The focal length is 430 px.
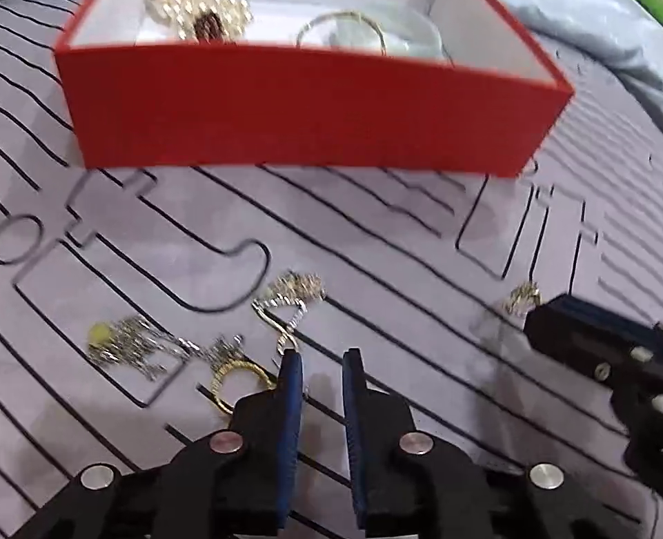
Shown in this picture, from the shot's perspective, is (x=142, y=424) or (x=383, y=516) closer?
(x=383, y=516)

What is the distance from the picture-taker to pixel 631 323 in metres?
0.121

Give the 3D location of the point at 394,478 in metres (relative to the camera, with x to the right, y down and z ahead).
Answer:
(0.012, 0.040, 0.074)

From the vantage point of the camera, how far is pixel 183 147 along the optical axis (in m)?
0.170

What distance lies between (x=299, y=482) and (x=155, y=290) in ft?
0.284

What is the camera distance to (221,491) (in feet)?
0.229

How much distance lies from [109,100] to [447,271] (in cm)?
15.8

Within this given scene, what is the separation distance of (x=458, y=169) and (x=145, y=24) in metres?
0.224

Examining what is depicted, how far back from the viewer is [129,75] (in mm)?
131

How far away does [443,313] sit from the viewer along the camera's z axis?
0.172m

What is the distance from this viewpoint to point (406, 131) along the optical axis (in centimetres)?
18.0

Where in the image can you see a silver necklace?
[290,294]

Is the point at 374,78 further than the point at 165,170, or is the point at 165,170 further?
the point at 165,170

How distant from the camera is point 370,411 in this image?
95 mm

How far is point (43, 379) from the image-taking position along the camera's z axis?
0.402 feet

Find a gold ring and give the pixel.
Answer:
(238, 386)

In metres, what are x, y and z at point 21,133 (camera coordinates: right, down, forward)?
(-0.161, -0.069, 0.169)

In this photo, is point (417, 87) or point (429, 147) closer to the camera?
point (417, 87)

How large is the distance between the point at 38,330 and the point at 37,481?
56 mm
